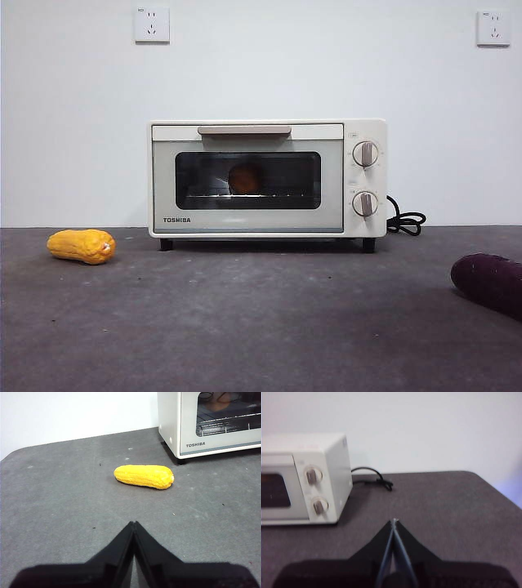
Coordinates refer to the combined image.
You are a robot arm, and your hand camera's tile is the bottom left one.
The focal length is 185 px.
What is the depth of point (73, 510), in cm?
34.4
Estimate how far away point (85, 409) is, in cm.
68.1
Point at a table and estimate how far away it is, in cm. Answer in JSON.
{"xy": [60, 499], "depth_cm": 38.3}
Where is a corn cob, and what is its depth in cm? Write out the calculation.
Position in the image: (144, 476)
Edge pixels: (113, 471), (174, 479)
Span in the image = sqrt((174 - 113)^2 + (479 - 471)^2) = 62 px
Actual span: about 13.1 cm
Depth = focal length * actual span / span in the image = 185 * 13.1 / 62 = 39.1 cm
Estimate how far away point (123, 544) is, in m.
0.096
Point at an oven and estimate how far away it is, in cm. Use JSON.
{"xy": [212, 422], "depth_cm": 37.6}
